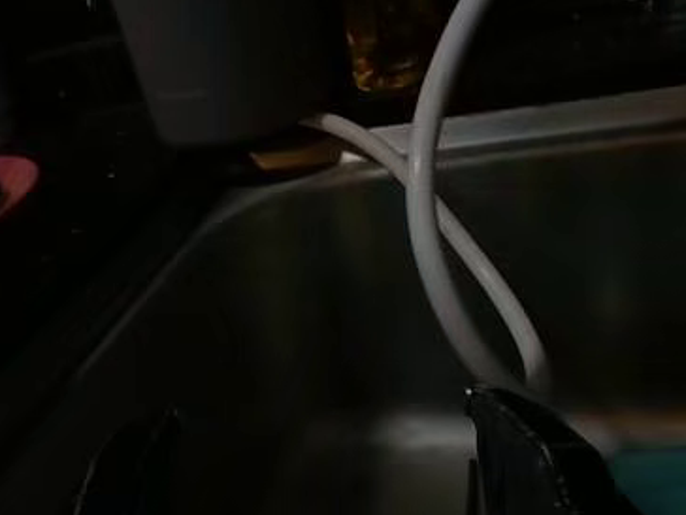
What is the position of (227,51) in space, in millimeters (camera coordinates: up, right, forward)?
(109, -62, 407)

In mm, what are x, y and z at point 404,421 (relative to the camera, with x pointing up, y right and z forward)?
(-100, 37, 469)

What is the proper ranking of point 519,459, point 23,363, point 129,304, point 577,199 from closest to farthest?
point 519,459 → point 23,363 → point 129,304 → point 577,199

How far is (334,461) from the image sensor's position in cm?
45.5

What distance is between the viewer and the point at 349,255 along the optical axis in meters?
0.436

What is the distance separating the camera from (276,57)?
416 millimetres

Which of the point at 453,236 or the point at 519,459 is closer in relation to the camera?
the point at 519,459

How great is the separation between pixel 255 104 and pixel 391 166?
0.082 metres

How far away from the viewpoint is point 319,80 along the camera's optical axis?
1.433 ft

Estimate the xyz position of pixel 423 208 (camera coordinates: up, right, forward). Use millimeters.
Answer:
(18, 29, 292)

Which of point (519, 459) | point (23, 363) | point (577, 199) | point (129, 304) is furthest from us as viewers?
point (577, 199)

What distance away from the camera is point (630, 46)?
1.355 ft

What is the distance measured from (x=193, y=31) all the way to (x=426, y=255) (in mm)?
199

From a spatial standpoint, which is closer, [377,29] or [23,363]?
[23,363]

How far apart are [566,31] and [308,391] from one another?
254 millimetres

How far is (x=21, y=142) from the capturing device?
22.09 inches

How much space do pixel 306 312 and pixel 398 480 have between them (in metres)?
0.111

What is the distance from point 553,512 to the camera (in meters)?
0.082

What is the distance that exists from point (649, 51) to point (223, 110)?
8.64 inches

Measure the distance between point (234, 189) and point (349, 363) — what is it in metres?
0.123

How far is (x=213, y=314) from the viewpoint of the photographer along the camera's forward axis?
391 millimetres

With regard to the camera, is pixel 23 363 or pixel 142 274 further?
pixel 142 274

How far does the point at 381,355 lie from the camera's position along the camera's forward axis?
0.458m
